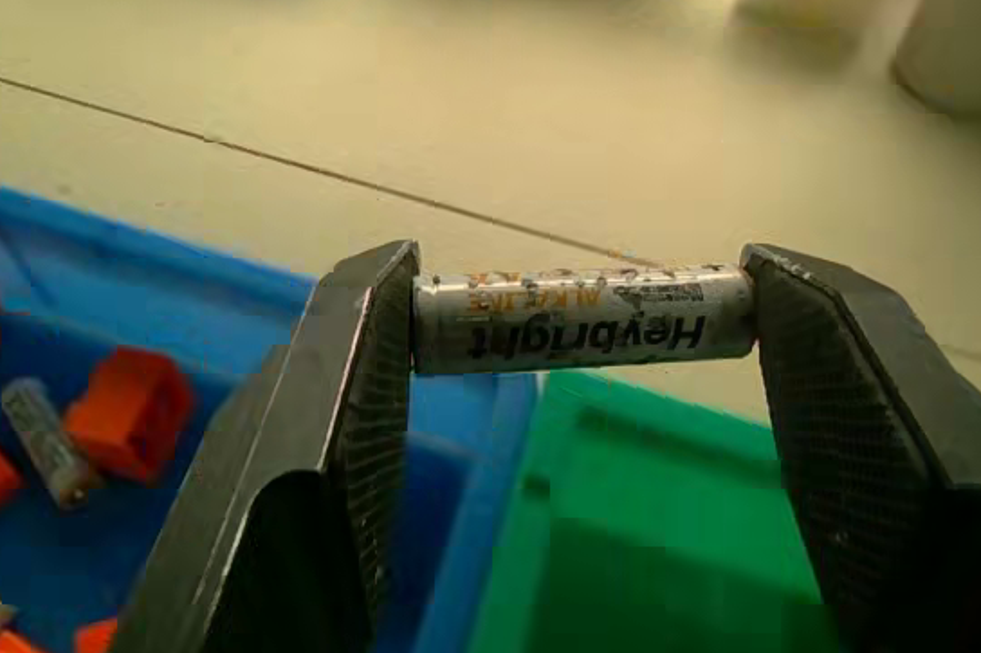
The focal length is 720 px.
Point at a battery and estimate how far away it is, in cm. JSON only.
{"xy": [583, 318], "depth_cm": 9.6}
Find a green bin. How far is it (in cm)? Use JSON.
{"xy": [639, 554], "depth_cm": 18.6}
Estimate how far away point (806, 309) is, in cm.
8.2
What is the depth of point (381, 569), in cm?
6.9
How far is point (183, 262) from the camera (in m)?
0.200
